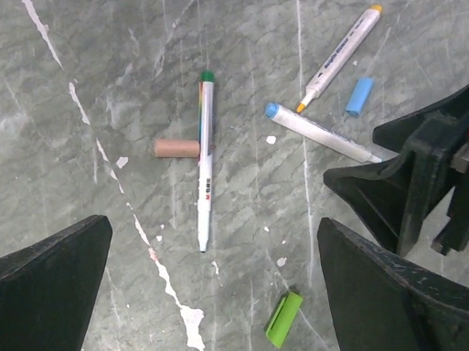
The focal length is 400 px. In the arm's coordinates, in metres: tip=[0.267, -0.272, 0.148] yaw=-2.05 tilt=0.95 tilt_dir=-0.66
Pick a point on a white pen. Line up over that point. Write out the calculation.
White pen: at (206, 77)
Where the gripper would land: (170, 211)
Error right in the picture ≈ 0.022 m
Error up in the picture ≈ 0.096 m
Picture right, in the arm's axes = (cos(yaw), sin(yaw)) = (cos(-2.05), sin(-2.05)) = (-0.461, -0.887)
Picture up, in the arm's axes = (-sin(yaw), cos(yaw)) = (0.887, -0.461)
Move = error right · picture right + error up · picture up = 0.022 · (-0.461, -0.887) + 0.096 · (0.887, -0.461) = (0.075, -0.064) m
New position = tip + move = (0.267, -0.272) + (0.075, -0.064) = (0.342, -0.336) m
Length of the move = √(0.075² + (-0.064)²) = 0.099 m
Lined up before moving (within 0.02 m)? 0.099 ≥ 0.02, so no
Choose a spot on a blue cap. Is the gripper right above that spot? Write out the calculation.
Blue cap: at (365, 81)
Where the gripper would land: (170, 211)
Error right in the picture ≈ 0.151 m
Error up in the picture ≈ 0.104 m
Picture right, in the arm's axes = (cos(yaw), sin(yaw)) = (cos(-2.05), sin(-2.05)) = (-0.461, -0.887)
Picture up, in the arm's axes = (-sin(yaw), cos(yaw)) = (0.887, -0.461)
Move = error right · picture right + error up · picture up = 0.151 · (-0.461, -0.887) + 0.104 · (0.887, -0.461) = (0.023, -0.182) m
New position = tip + move = (0.267, -0.272) + (0.023, -0.182) = (0.290, -0.454) m
Length of the move = √(0.023² + (-0.182)²) = 0.183 m
Lined up (within 0.02 m)? 0.183 ≥ 0.02, so no
